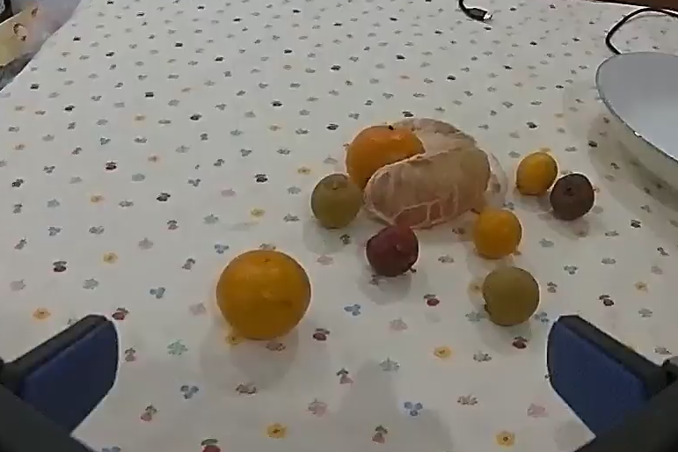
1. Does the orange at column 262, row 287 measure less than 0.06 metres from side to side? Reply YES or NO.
YES
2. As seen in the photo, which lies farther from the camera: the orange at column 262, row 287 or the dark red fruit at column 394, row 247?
the dark red fruit
